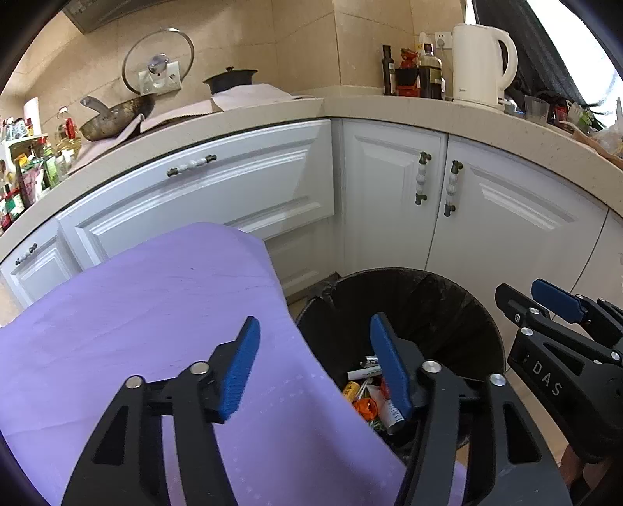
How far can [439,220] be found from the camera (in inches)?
18.63

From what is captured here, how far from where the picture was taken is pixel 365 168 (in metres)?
0.606

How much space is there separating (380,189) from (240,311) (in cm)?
51.7

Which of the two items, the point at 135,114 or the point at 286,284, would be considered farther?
the point at 286,284

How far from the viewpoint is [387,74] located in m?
0.651

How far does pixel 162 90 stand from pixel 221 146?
648 mm

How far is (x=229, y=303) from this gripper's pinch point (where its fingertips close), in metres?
0.115

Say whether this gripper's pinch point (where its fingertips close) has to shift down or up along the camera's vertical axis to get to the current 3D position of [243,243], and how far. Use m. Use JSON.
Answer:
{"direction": "up", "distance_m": 0.060}

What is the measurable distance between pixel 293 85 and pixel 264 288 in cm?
105.3

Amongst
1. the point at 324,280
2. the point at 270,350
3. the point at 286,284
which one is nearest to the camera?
the point at 270,350

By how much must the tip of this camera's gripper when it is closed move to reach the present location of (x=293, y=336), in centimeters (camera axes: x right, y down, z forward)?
(-1.6, 2.4, 5.0)

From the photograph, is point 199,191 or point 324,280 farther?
point 324,280

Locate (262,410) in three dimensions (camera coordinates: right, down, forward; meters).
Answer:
(-0.034, 0.098, 0.133)

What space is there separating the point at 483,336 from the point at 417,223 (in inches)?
13.44

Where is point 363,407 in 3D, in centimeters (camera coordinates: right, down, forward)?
(7.5, 22.5, 31.4)

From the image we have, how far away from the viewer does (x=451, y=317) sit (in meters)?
0.311

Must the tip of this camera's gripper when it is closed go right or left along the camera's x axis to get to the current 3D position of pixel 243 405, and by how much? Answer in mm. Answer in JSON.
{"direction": "left", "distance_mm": 48}

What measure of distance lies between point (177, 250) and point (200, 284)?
10.1 cm

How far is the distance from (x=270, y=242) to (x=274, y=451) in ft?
2.251

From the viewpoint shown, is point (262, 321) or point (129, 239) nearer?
point (262, 321)

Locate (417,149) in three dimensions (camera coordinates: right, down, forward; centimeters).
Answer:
(22.2, -24.1, 43.7)

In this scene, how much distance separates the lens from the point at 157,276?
0.257 metres

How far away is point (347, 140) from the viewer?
61.9cm

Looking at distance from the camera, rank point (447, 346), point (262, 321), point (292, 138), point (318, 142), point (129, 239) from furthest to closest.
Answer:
point (318, 142)
point (292, 138)
point (129, 239)
point (447, 346)
point (262, 321)

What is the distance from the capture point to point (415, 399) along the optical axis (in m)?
0.063

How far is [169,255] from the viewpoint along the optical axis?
0.958 feet

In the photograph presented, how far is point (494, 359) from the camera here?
0.215 m
